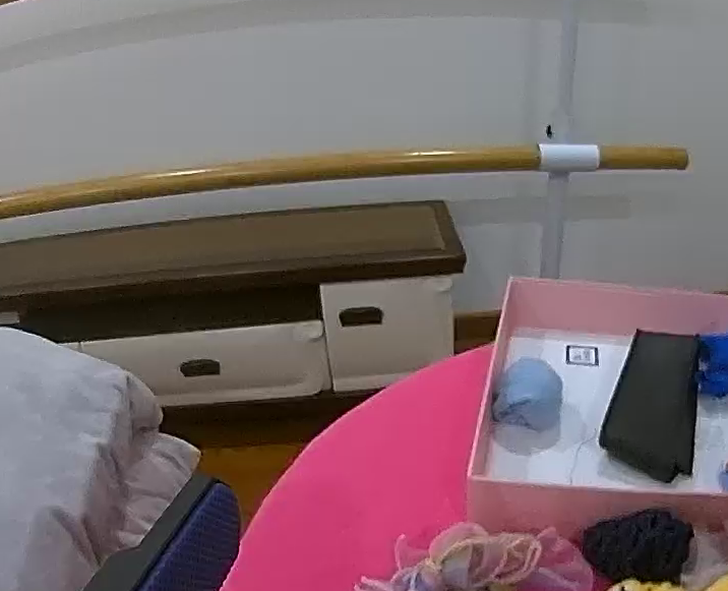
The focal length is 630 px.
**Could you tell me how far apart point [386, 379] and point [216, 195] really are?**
approximately 0.66 m

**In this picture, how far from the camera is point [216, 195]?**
approximately 1.68 m

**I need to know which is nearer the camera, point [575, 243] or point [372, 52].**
point [372, 52]

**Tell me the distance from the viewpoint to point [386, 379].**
approximately 1.56 m

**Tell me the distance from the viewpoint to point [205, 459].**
approximately 1.56 m

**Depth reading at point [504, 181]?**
approximately 1.68 m

